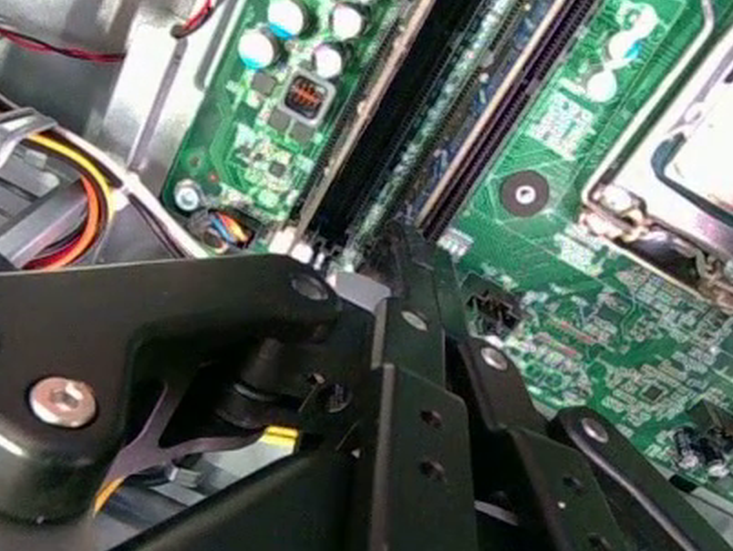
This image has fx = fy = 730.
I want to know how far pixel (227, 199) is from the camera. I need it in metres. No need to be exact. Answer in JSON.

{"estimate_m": 0.19}

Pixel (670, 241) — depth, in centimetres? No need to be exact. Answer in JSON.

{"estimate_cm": 18}

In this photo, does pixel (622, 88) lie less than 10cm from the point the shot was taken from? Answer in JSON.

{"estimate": false}

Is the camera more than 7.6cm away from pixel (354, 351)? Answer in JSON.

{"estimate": true}

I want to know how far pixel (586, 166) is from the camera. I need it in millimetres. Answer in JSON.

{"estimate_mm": 176}

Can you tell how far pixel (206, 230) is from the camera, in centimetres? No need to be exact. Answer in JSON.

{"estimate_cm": 19}

